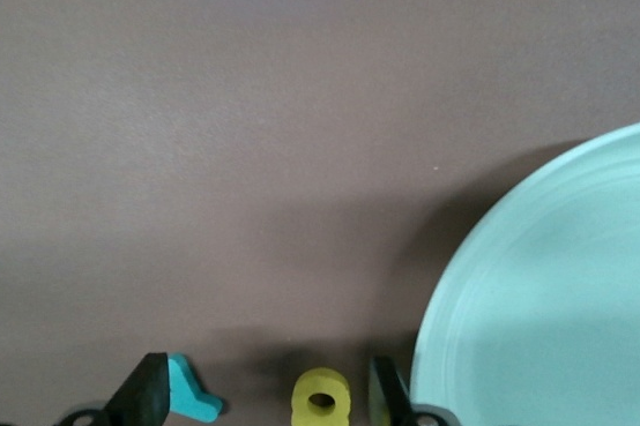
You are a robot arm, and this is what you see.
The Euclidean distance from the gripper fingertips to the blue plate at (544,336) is 108 mm.
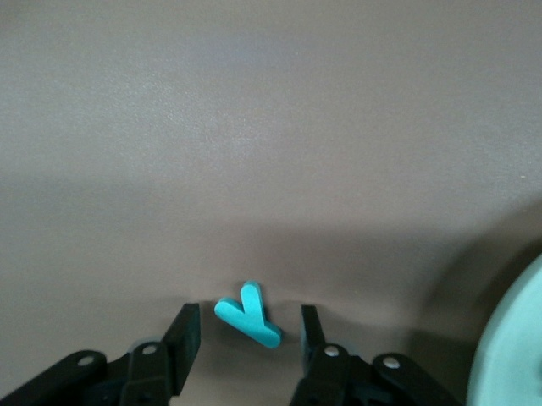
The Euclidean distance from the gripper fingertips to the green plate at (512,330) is 114 mm.
